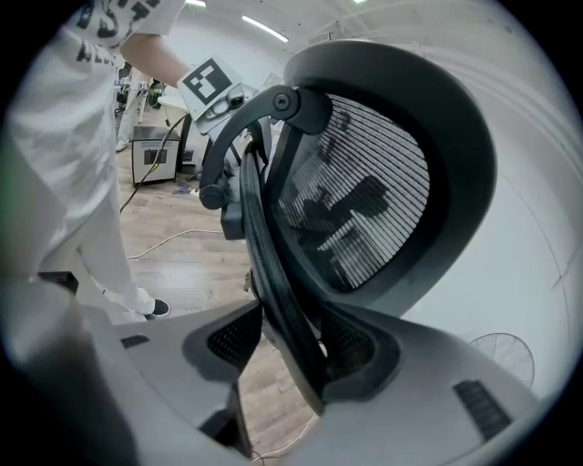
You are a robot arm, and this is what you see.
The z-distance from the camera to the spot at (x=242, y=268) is 103.1 centimetres.
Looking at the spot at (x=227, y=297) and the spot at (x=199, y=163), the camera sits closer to the spot at (x=227, y=297).
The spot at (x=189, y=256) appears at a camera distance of 84.6 centimetres.
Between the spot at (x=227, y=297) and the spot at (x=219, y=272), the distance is 18.8 centimetres.
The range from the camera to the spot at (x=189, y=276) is 76.4 centimetres.
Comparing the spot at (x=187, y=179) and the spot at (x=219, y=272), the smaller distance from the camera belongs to the spot at (x=219, y=272).
